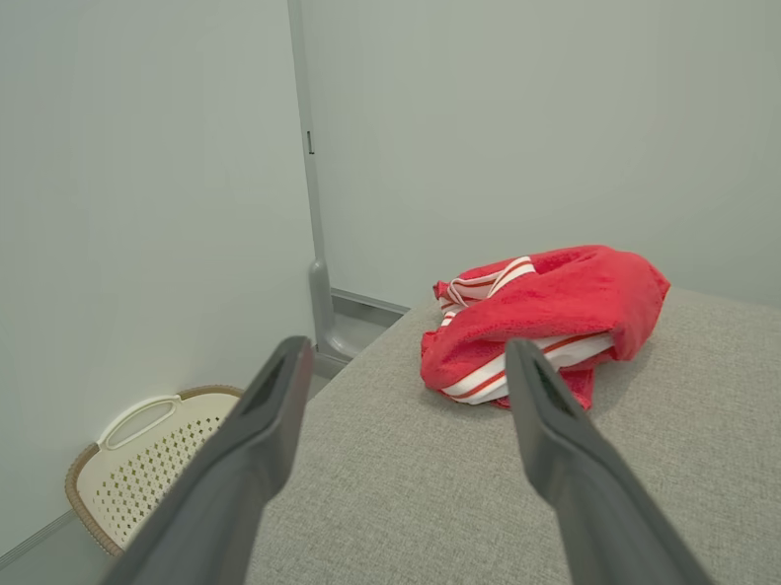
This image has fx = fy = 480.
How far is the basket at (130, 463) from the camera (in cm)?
58.3
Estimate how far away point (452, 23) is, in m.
0.751
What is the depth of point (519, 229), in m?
0.855
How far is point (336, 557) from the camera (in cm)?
25.4
